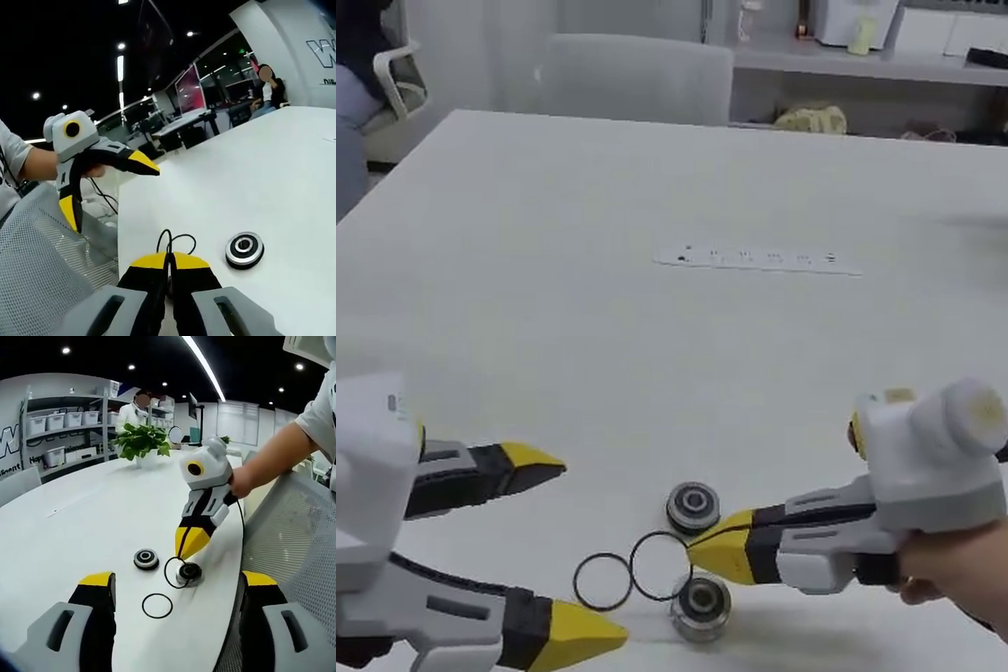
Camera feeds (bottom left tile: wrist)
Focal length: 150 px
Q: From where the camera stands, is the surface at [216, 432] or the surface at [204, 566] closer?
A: surface at [204, 566]
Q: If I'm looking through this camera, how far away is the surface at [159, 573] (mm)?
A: 234
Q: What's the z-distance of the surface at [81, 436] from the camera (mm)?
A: 2325
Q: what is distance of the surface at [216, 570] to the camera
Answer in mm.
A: 234
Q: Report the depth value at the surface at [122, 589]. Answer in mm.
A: 202
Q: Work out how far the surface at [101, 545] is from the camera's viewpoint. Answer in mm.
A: 296
